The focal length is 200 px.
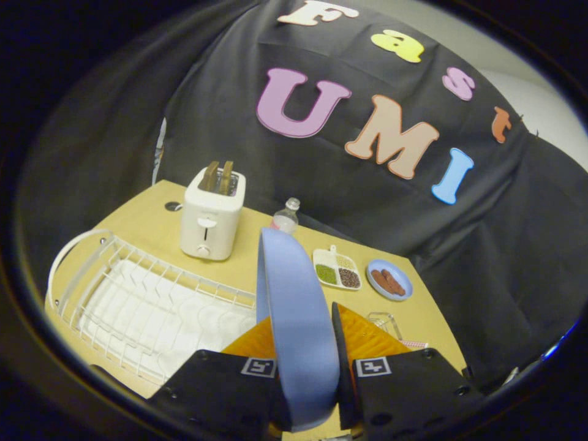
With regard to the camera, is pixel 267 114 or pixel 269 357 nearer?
pixel 269 357

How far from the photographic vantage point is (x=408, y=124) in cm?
64.5

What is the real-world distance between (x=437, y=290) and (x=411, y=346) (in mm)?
802

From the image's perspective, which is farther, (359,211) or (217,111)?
(359,211)

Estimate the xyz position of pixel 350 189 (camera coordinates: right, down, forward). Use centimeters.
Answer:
(23.9, -15.4, 82.3)

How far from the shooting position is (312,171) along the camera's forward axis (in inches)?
31.34

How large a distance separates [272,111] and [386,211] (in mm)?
704

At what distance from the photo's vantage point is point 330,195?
84.5 cm

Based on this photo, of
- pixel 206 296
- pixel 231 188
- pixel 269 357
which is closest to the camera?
pixel 269 357

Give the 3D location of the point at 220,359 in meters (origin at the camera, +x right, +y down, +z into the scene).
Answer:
(-0.035, 0.067, 0.062)

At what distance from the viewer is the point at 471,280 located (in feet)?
2.398

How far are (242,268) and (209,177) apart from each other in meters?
0.259

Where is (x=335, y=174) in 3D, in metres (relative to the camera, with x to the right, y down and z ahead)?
(0.166, -0.220, 0.793)

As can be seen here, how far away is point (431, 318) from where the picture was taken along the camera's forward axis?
483mm

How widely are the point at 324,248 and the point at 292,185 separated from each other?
1.100 feet

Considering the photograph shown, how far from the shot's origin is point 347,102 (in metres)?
0.626

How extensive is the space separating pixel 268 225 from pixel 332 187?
0.336m

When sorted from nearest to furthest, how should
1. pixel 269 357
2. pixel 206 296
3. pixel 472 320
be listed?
pixel 269 357, pixel 206 296, pixel 472 320

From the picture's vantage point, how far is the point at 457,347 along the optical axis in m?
0.349

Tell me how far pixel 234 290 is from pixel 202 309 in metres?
0.084

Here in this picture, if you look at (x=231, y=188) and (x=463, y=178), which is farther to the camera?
(x=463, y=178)

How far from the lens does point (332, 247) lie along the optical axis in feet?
2.229

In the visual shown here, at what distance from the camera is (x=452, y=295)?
80.6cm
